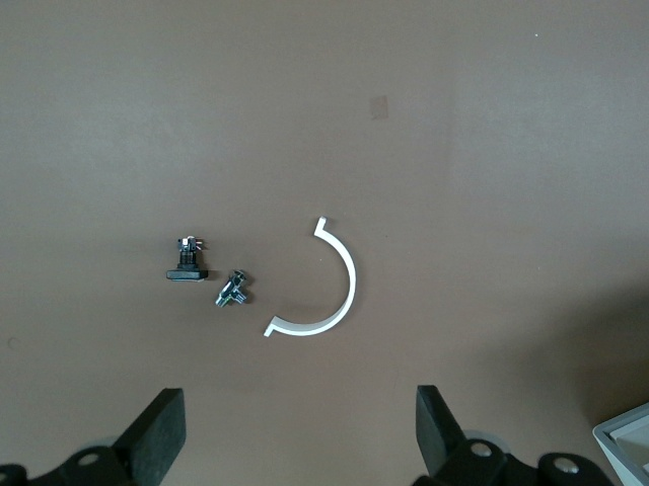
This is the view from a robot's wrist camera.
**Question:** My fingers vs the white curved strip @ <278, 324>: how far apart, left to right?
**Answer:** 63 mm to the left

**Question:** How much reach is still needed along the approach axis to get level with the white curved strip @ <278, 324>?
**Answer:** 410 mm

